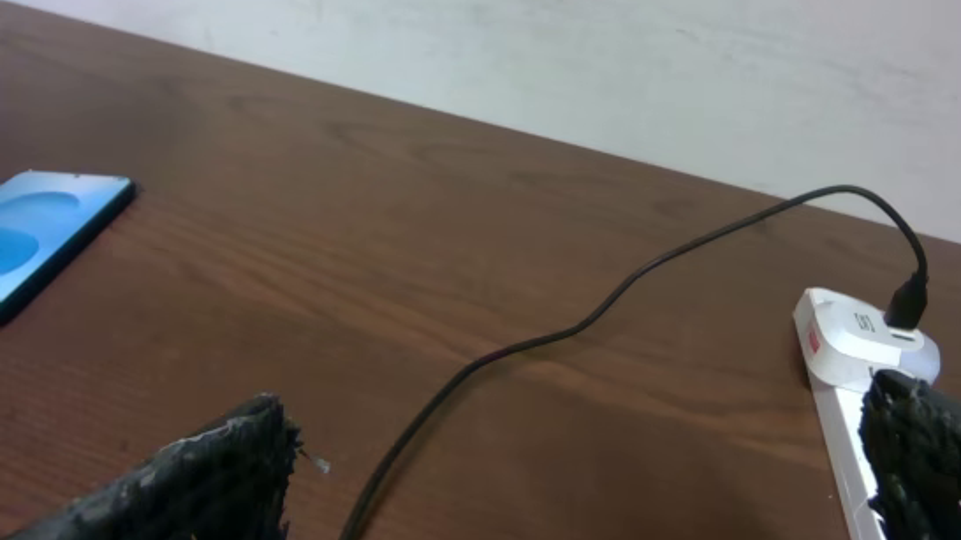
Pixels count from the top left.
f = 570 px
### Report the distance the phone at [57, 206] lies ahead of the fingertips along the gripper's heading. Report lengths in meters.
About 0.267 m, forward only.

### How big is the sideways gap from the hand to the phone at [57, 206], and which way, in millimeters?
Around 329 mm to the left.

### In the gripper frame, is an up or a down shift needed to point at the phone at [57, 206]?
Go down.

